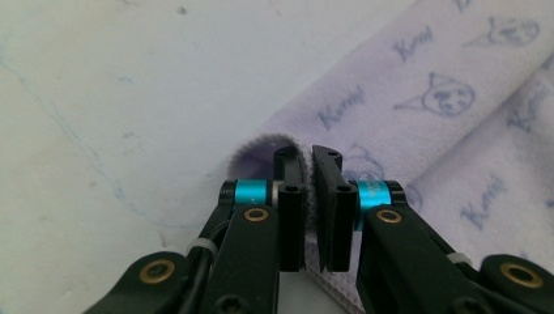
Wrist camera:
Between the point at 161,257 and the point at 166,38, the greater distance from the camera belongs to the point at 166,38.
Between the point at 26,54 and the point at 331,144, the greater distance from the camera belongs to the point at 26,54.
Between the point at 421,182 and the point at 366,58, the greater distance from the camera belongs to the point at 366,58.
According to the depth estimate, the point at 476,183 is 10.9 cm from the camera.
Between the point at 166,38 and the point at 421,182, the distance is 15.0 cm.
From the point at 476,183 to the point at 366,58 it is 8.3 cm.
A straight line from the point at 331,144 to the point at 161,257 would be 8.0 cm long.
